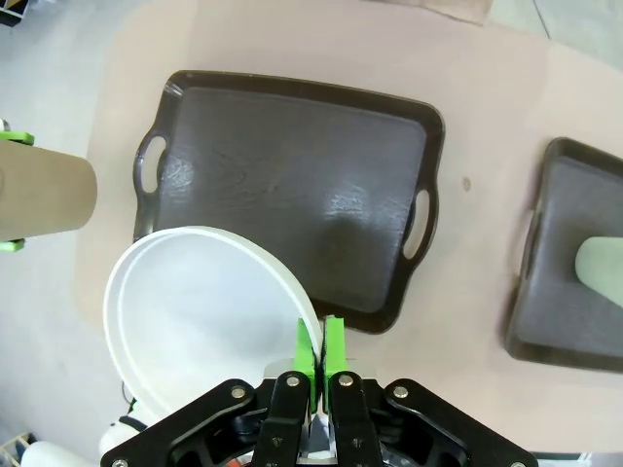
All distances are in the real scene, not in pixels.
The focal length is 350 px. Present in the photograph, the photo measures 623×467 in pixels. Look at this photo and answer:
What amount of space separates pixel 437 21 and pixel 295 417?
49.1 centimetres

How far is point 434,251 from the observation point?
42.4 centimetres

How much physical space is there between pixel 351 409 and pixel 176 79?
528 millimetres

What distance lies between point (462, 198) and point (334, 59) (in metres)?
0.25

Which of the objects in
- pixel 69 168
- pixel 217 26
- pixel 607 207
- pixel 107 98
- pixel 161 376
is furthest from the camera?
pixel 107 98

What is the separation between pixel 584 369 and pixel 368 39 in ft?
1.80

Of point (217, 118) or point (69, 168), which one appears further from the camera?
point (217, 118)

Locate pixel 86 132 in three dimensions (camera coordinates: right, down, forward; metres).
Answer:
(-1.058, -0.508, 1.364)

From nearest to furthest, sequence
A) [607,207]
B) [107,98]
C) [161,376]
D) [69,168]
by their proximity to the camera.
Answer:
[161,376] → [69,168] → [607,207] → [107,98]

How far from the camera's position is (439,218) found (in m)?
0.42

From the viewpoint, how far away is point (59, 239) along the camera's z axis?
1.52 metres

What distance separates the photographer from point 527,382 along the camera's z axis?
0.41m

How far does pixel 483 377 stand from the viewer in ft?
1.39

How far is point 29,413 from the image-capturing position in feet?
6.06

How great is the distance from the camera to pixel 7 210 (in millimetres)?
210

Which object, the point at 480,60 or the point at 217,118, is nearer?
the point at 480,60

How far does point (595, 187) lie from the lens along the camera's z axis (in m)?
0.36

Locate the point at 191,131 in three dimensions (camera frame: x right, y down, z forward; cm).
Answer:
(-17.5, -15.9, 47.6)

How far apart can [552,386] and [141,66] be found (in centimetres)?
81.3

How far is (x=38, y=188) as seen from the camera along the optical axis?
0.24m

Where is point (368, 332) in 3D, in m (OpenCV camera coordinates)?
(0.073, 0.118, 0.447)

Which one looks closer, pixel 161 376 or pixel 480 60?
pixel 161 376

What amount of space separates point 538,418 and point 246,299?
0.50m
